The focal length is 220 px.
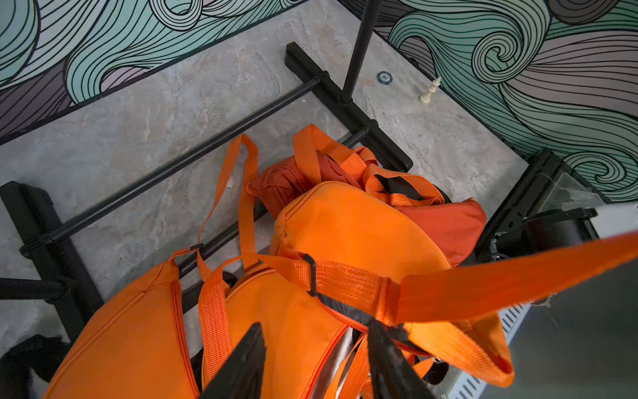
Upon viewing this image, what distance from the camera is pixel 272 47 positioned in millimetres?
567

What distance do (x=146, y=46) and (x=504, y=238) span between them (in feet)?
2.666

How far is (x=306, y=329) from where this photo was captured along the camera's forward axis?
10.91 inches

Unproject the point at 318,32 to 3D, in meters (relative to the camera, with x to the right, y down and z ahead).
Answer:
(0.009, -0.435, 0.606)

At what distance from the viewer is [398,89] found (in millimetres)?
563

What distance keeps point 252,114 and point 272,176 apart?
0.592ft

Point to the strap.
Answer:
(499,283)

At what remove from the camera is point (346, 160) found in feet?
1.371

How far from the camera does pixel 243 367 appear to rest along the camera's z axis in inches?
2.68

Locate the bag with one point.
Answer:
(282, 331)

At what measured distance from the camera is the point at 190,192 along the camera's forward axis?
1.353ft

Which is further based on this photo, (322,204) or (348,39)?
(348,39)

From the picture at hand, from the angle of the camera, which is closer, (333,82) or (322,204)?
(322,204)

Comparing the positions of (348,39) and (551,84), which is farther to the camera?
(348,39)

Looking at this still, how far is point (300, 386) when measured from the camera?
25.4 centimetres

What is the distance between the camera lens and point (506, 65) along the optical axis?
0.520 meters

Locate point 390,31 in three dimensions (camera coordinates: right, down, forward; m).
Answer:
(0.225, -0.481, 0.667)

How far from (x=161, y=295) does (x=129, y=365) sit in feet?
0.251

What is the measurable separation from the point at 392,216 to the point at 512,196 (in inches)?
16.53
